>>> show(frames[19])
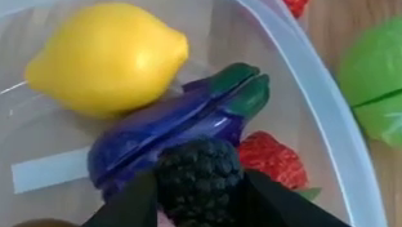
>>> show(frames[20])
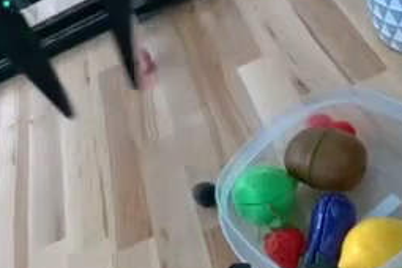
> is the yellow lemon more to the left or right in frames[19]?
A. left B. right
A. left
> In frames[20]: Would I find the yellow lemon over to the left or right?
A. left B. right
B. right
